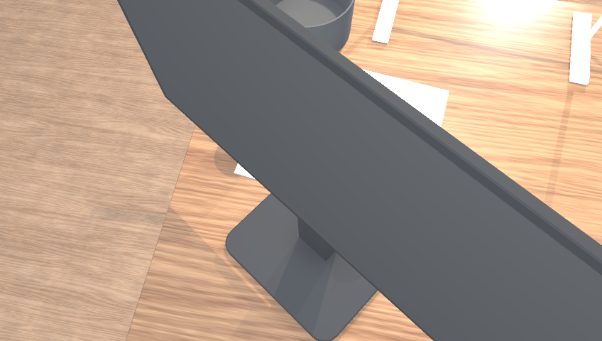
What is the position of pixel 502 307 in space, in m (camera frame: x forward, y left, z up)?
(0.331, -0.141, -0.095)

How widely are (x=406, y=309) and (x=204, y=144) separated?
0.442m

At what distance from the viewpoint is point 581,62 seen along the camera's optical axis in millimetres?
842

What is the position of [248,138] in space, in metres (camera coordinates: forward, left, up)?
(0.505, 0.056, 0.034)

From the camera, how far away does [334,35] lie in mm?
819

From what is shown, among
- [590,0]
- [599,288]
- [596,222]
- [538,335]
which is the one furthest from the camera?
[590,0]

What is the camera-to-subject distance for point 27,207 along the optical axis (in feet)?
4.871

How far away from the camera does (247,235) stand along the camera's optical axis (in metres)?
0.719

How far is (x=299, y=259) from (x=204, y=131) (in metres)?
0.234

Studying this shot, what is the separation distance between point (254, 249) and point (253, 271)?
3.2cm

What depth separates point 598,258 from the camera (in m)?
0.219

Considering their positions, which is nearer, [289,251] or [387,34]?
[289,251]

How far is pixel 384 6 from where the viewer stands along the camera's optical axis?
2.972 ft

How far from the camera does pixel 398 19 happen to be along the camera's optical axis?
90.7cm

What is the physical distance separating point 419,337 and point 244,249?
0.280 m

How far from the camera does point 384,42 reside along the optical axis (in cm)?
88.0

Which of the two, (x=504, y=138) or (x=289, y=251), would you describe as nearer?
(x=289, y=251)
